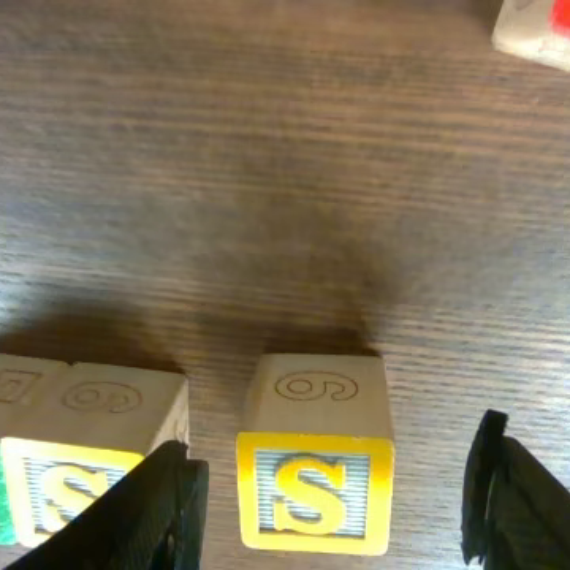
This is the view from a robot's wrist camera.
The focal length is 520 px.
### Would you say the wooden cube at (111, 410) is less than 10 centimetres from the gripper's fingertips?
yes

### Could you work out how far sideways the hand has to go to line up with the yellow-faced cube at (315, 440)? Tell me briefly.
Estimate: 0.2 centimetres to the right.

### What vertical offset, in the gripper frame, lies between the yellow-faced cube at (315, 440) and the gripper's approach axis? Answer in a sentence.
That's 0.1 centimetres up, gripper frame.

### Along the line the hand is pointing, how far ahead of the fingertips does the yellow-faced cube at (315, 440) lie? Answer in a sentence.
It's 0.7 centimetres.

